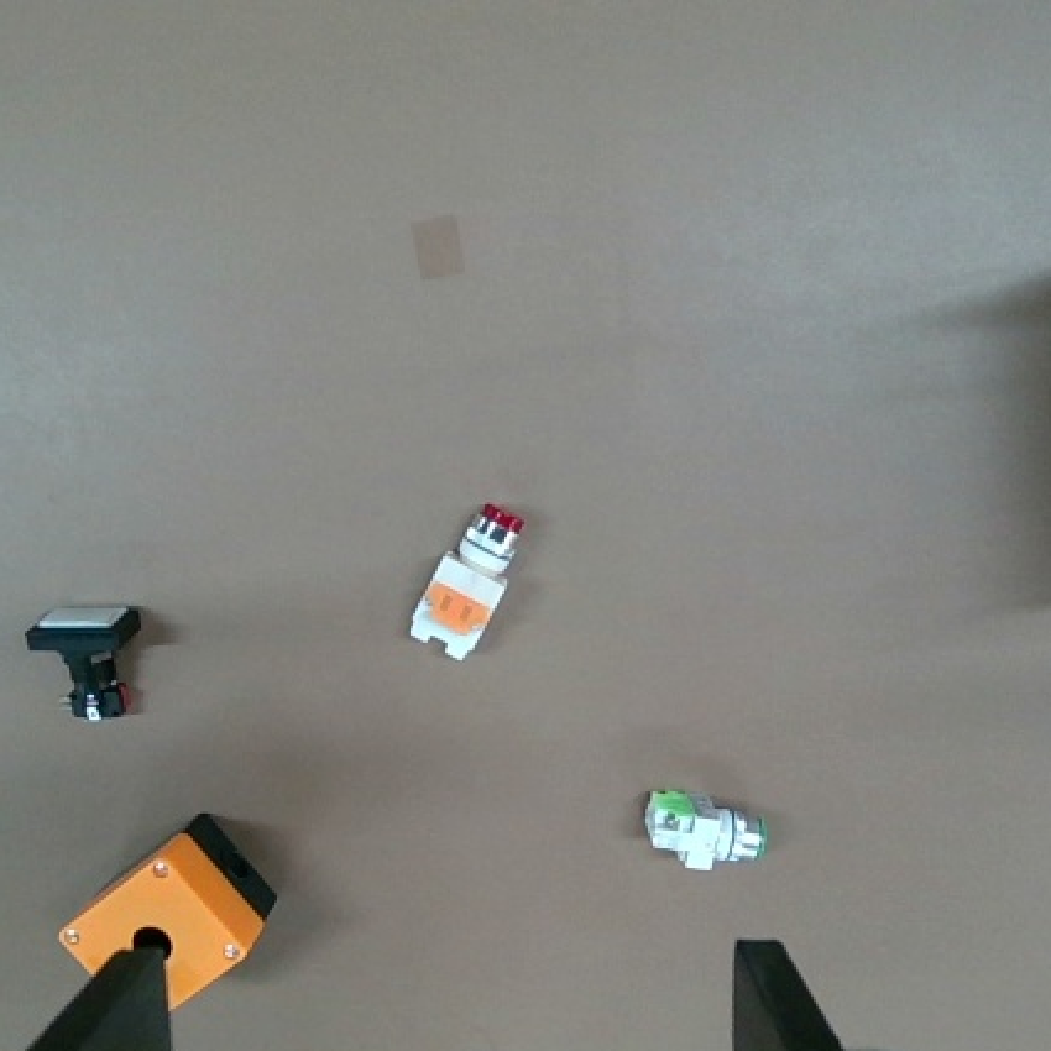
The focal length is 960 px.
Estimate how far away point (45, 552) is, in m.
0.54
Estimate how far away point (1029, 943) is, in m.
0.56
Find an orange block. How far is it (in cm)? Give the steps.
Position in the image: (194, 901)
Endpoints: (128, 870), (216, 977)
Apparent span = √((216 − 128)² + (977 − 870)²) = 139 px
Actual span ≈ 7.4 cm
Depth = focal length × actual span ÷ apparent span = 960 × 7.4 ÷ 139 = 51.1 cm
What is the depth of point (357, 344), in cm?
51.0
